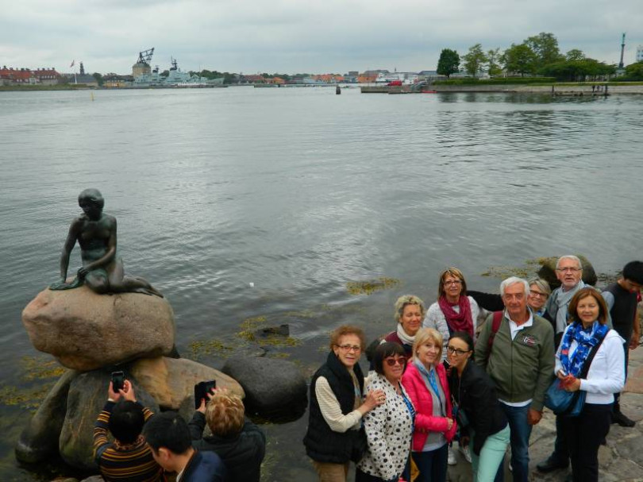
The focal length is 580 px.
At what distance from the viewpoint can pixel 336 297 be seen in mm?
15258

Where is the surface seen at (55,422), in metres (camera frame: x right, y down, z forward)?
(-4.06, 2.77, 8.79)

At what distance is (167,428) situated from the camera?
4.29 meters

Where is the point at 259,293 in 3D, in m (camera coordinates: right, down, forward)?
(-1.68, 1.43, 15.70)

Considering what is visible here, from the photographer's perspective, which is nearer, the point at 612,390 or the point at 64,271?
the point at 612,390

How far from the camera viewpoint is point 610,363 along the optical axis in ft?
18.3

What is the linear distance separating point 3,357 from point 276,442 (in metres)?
6.68

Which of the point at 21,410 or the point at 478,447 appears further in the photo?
the point at 21,410

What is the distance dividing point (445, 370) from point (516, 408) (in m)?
0.85

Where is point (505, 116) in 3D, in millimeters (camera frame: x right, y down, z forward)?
(22718, -15407, 71250)

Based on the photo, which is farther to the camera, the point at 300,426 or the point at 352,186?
the point at 352,186

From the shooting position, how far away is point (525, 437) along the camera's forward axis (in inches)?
239

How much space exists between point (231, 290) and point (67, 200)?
50.5 feet

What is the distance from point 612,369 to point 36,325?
7272mm

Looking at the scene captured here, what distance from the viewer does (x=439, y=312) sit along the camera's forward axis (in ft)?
23.4

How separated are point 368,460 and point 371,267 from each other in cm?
1244

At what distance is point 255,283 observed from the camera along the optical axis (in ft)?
53.9

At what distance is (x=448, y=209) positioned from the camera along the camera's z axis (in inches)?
992

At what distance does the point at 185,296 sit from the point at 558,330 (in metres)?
10.7

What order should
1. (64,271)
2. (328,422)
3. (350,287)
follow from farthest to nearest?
(350,287) > (64,271) > (328,422)

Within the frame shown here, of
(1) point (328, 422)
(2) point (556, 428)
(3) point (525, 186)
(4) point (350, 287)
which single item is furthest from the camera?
(3) point (525, 186)

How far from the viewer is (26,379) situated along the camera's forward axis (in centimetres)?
1095

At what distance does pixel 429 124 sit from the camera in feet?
222
